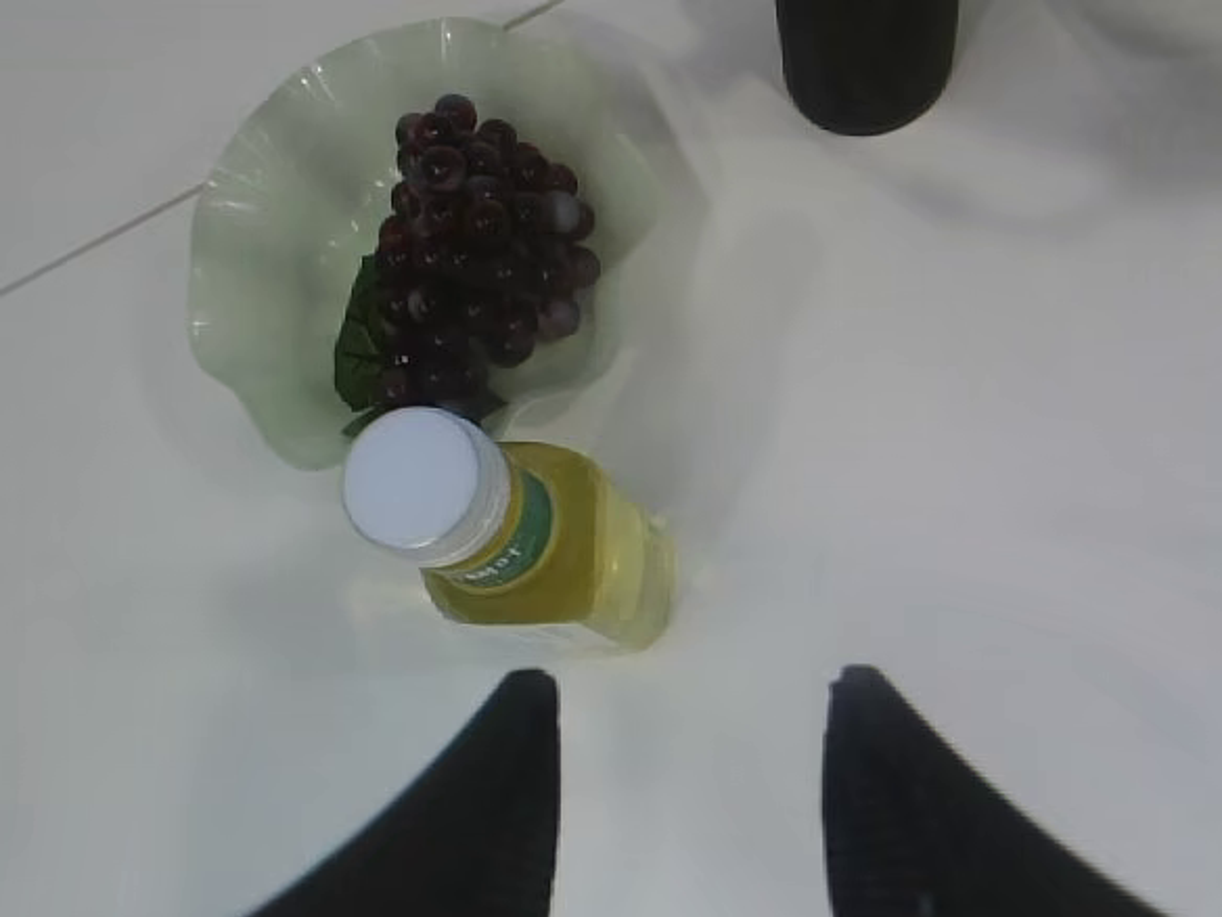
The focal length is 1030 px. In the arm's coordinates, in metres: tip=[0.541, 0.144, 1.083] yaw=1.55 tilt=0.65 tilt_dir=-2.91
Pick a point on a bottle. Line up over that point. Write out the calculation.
Bottle: at (519, 541)
Going straight down, the gripper lands at: (820, 745)
Gap right in the image ≈ -0.076 m
Gap up in the image ≈ 0.055 m
Image right, in the arm's axes = (cos(yaw), sin(yaw)) = (cos(1.55), sin(1.55)) = (0.021, 1.000)
Image up, in the arm's axes = (-sin(yaw), cos(yaw)) = (-1.000, 0.021)
Move = gap right · image right + gap up · image up = -0.076 · (0.021, 1.000) + 0.055 · (-1.000, 0.021) = (-0.057, -0.075) m
Target = tip + move = (0.541, 0.144) + (-0.057, -0.075) = (0.484, 0.069) m
Length of the move = √((-0.057)² + (-0.075)²) = 0.094 m
Lined up to begin with (within 0.02 m)? 0.094 ≥ 0.02, so no
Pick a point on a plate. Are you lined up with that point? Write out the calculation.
Plate: at (264, 252)
Going straight down, the gripper lands at: (820, 745)
Gap right in the image ≈ -0.257 m
Gap up in the image ≈ 0.226 m
Image right, in the arm's axes = (cos(yaw), sin(yaw)) = (cos(1.55), sin(1.55)) = (0.021, 1.000)
Image up, in the arm's axes = (-sin(yaw), cos(yaw)) = (-1.000, 0.021)
Move = gap right · image right + gap up · image up = -0.257 · (0.021, 1.000) + 0.226 · (-1.000, 0.021) = (-0.231, -0.252) m
Target = tip + move = (0.541, 0.144) + (-0.231, -0.252) = (0.310, -0.108) m
Length of the move = √((-0.231)² + (-0.252)²) = 0.342 m
Lined up (within 0.02 m)? 0.342 ≥ 0.02, so no
